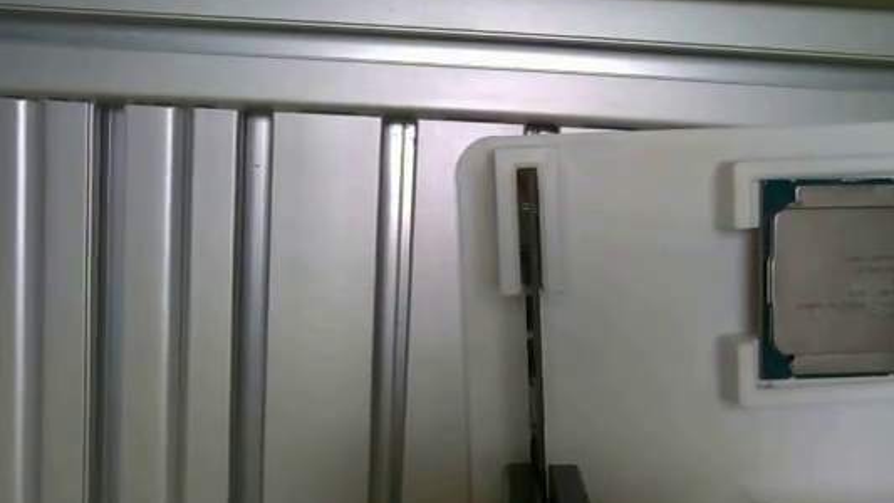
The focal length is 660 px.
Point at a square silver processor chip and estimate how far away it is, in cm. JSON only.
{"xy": [849, 267], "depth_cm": 16.6}
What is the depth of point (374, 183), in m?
0.183
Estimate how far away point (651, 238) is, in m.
0.177
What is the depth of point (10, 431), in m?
0.178
